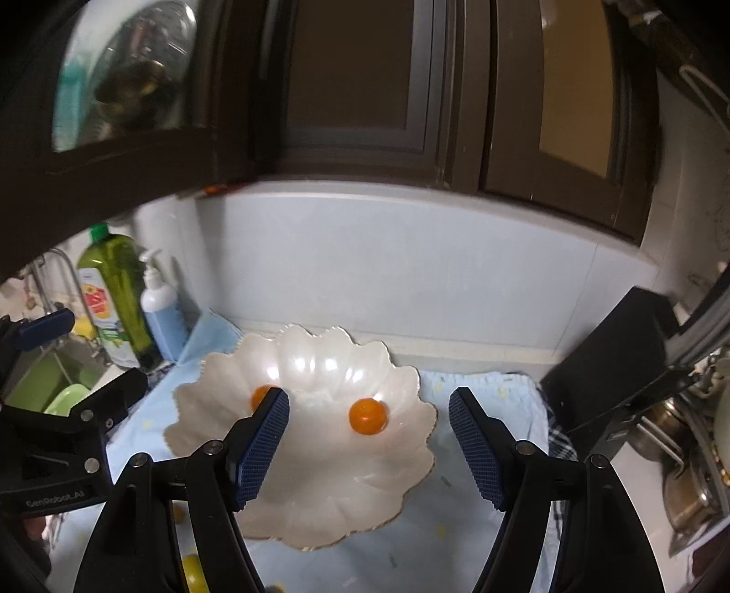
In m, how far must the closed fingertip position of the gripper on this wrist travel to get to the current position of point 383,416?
0.186

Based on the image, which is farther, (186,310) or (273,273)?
(186,310)

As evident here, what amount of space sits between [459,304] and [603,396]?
22.8 centimetres

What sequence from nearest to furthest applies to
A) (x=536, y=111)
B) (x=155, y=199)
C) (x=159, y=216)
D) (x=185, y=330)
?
(x=155, y=199)
(x=536, y=111)
(x=159, y=216)
(x=185, y=330)

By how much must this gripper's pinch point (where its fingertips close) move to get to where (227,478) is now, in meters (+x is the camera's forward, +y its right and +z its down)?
(-0.065, -0.042, 0.011)

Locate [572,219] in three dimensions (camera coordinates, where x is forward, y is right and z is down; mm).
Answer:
(331, 313, -146)

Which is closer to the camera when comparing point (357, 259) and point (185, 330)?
point (357, 259)

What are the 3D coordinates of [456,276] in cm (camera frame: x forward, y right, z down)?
(33.6, 10.9, -4.7)

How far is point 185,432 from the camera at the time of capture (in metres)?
0.232

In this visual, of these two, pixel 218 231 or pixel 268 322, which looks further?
pixel 268 322

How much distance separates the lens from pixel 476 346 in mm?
391

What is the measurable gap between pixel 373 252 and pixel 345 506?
0.278m

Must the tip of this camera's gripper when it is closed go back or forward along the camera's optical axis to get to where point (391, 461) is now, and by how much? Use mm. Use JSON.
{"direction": "forward", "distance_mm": 134}

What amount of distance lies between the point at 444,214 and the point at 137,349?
47.7 centimetres

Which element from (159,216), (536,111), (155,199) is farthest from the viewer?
(159,216)

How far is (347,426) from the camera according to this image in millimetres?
315

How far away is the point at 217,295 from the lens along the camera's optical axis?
0.381 m

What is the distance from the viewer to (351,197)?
29.6 cm

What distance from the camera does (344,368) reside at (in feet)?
1.195

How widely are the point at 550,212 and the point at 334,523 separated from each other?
1.524 feet

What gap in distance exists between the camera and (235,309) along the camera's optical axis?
1.291ft

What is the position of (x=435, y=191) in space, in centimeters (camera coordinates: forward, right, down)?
(33.3, 8.6, -15.8)

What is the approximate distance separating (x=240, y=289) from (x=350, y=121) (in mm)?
312

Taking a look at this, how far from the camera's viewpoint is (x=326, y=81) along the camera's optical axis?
1.095 feet

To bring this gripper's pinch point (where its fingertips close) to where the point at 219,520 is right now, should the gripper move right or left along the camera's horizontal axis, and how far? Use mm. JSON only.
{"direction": "left", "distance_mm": 36}

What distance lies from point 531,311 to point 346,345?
10.46 inches

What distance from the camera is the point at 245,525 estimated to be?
0.166 m
